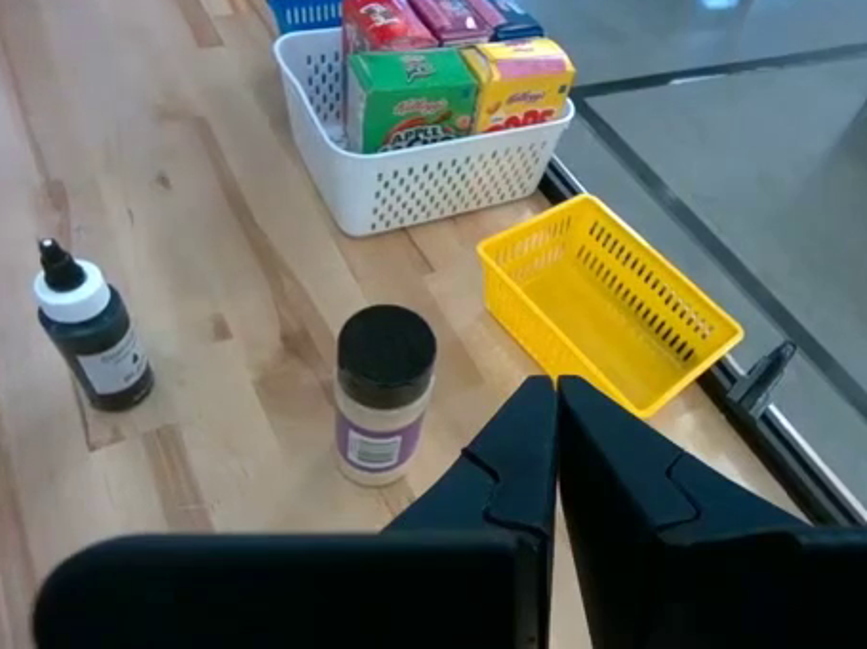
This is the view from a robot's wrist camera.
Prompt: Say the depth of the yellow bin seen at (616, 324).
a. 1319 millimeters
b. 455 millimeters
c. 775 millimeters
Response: b

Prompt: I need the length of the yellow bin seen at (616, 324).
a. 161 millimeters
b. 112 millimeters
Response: a

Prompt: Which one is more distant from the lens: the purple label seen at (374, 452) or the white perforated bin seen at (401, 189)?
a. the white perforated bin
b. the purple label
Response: a

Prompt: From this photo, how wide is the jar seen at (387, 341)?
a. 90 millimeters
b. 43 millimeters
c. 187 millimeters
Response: b

